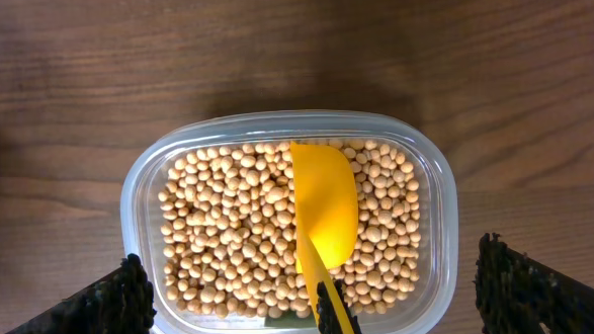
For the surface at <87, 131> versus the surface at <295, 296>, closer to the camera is the surface at <295, 296>.
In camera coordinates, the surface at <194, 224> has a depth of 175 mm.
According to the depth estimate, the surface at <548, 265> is 228 mm from the camera.
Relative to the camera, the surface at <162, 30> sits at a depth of 215 mm.
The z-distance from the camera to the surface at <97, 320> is 71 mm.
